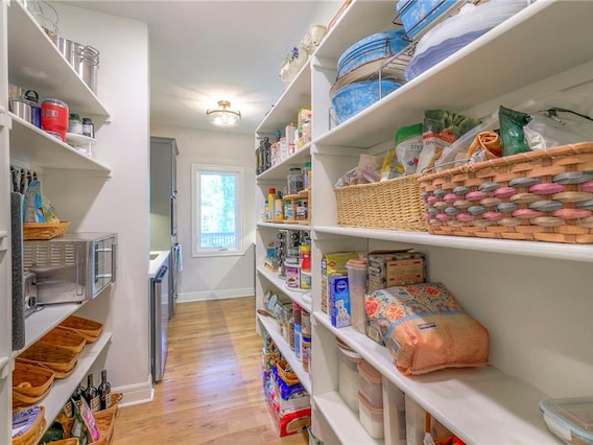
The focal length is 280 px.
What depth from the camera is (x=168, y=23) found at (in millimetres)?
1938

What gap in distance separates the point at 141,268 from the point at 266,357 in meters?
1.08

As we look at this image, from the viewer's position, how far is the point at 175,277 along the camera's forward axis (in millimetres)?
3375

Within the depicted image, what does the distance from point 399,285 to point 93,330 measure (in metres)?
1.85

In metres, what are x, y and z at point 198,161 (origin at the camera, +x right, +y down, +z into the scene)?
(-1.45, -0.90, 4.10)

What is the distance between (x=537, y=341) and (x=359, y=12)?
3.68 ft

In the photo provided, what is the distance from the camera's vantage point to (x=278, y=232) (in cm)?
233

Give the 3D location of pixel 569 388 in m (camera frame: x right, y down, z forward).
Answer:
(0.61, 0.37, 0.61)

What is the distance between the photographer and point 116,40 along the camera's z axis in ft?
6.16

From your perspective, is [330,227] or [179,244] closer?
[330,227]

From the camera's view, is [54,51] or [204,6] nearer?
[54,51]

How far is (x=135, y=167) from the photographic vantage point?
1909 mm

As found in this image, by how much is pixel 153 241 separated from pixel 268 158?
173 cm

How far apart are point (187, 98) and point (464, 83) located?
307 cm

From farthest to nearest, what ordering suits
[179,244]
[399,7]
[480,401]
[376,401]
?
[179,244], [376,401], [399,7], [480,401]

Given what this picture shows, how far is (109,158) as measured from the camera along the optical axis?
6.12 feet

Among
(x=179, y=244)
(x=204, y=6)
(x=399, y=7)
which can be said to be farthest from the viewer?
(x=179, y=244)

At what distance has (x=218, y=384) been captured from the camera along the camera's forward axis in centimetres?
205

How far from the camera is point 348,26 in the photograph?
3.37ft

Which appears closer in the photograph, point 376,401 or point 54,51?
point 376,401

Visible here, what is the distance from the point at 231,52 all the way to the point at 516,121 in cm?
231

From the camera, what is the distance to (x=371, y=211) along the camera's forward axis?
3.07 feet

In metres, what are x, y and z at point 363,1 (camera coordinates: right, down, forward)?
(0.22, -0.73, 0.91)
